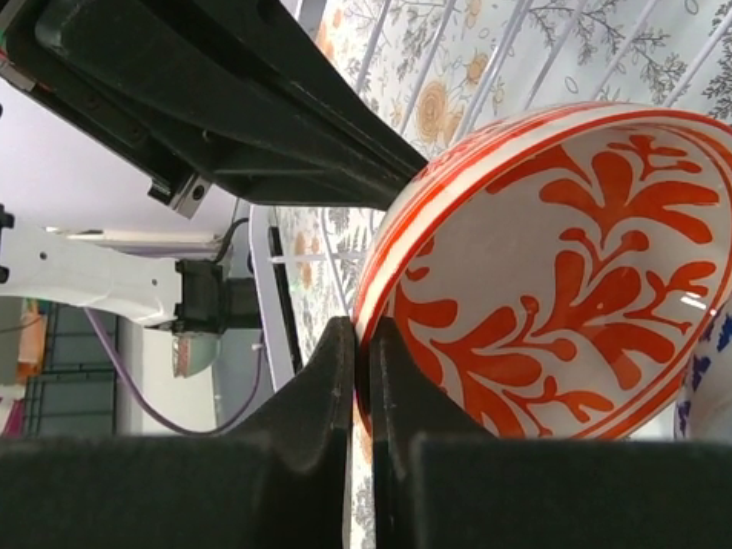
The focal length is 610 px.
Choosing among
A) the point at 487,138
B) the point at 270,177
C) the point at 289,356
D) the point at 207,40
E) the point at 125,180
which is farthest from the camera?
the point at 125,180

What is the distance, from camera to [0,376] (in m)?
1.122

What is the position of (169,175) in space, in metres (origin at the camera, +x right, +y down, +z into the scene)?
(-0.069, -0.035, 0.210)

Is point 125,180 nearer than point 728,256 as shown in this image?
No

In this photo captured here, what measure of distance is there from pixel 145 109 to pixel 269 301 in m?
0.545

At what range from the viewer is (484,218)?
0.164m

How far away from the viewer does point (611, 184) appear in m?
0.164

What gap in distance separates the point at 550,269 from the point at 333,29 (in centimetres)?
46.8

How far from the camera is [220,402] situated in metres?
1.097

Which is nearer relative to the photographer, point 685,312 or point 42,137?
point 685,312

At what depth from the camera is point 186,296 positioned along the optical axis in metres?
0.658

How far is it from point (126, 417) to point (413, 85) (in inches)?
97.52

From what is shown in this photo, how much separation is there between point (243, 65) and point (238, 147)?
0.036 meters

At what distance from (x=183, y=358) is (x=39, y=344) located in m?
1.837

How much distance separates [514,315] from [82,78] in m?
0.138

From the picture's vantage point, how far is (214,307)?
68.1cm

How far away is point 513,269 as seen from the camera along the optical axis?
0.176 meters

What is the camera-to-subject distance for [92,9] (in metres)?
0.139

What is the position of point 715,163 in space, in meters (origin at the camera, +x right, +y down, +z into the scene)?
(0.088, -0.028, 0.149)

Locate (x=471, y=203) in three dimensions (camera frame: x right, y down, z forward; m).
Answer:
(0.028, -0.019, 0.160)

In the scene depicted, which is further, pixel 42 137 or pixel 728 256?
pixel 42 137

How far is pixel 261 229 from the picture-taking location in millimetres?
772

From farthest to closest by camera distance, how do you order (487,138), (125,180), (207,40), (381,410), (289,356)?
(125,180) > (289,356) > (207,40) > (487,138) > (381,410)
